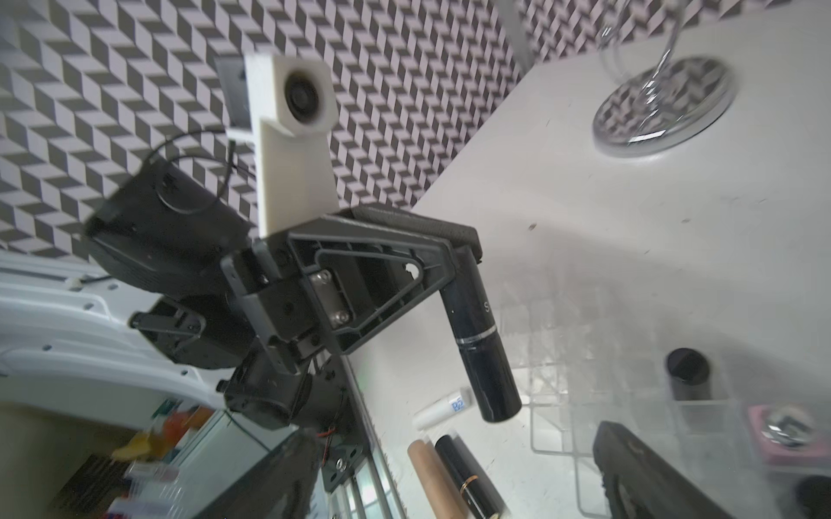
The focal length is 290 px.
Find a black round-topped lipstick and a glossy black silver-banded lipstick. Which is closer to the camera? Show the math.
Black round-topped lipstick: at (688, 372), depth ≈ 16.1 cm
Glossy black silver-banded lipstick: at (481, 342), depth ≈ 12.3 cm
Depths: 12.3 < 16.1
Closer to the camera: glossy black silver-banded lipstick
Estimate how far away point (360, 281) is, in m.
0.151
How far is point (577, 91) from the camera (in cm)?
49.6
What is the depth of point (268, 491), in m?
0.068
